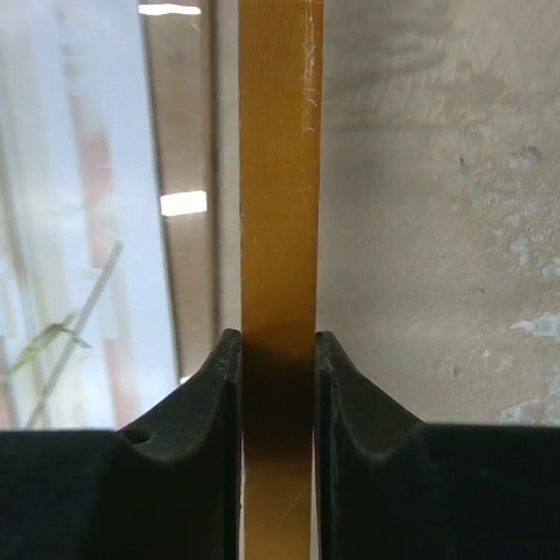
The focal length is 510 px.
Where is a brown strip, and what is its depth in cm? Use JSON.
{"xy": [278, 22], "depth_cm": 11.7}
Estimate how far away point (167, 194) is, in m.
0.18
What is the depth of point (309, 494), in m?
0.14
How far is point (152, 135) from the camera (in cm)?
17.1
